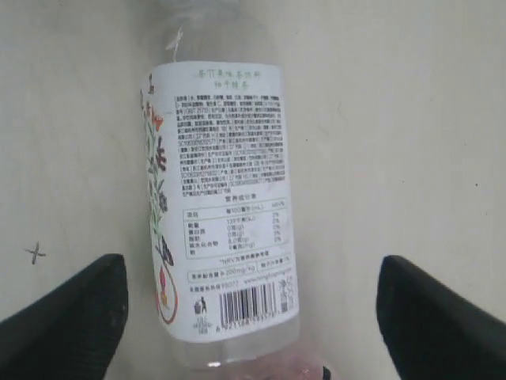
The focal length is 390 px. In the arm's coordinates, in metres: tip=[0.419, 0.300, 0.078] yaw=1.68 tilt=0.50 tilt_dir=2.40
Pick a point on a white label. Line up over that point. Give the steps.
White label: pixel (225, 207)
Where the gripper would land: (215, 252)
Error right in the image ~ 0.004 m
Error up in the image ~ 0.018 m
Image right, in the arm's axes = (cos(yaw), sin(yaw)) = (cos(1.68), sin(1.68)) = (-0.109, 0.994)
Image up, in the arm's axes = (-sin(yaw), cos(yaw)) = (-0.994, -0.109)
Move = error right * image right + error up * image up = 0.004 * (-0.109, 0.994) + 0.018 * (-0.994, -0.109) = (-0.018, 0.002) m
New position = tip + move = (0.419, 0.300) + (-0.018, 0.002) = (0.401, 0.302) m
Distance to move = sqrt((-0.018)**2 + 0.002**2) = 0.018 m
Lined up to begin with (within 0.02 m)? 0.018 < 0.02, so yes
